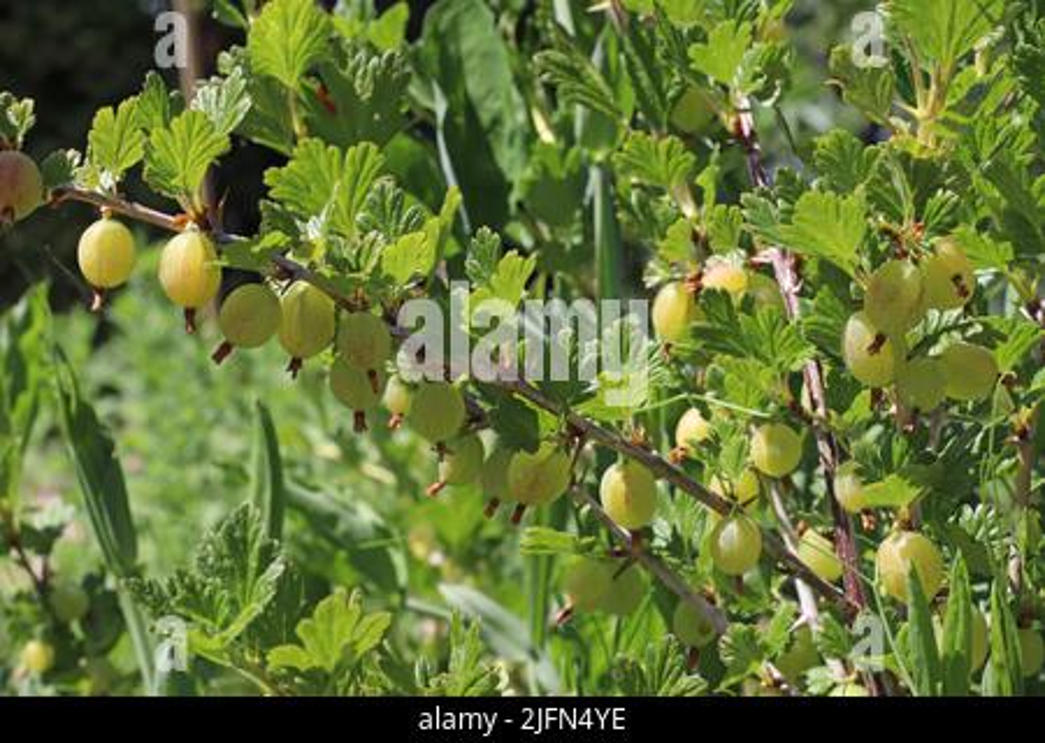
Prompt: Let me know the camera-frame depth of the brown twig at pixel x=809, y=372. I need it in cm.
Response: 69.9

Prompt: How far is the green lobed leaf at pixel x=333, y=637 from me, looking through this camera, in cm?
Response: 64.3

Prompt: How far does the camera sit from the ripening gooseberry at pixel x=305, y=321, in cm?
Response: 63.3

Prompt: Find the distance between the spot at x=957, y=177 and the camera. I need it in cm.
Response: 66.7

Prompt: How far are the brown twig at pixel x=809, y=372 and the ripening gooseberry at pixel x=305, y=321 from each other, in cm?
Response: 15.6

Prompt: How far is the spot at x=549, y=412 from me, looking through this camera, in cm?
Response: 65.9

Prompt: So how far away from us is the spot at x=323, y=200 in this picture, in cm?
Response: 66.0

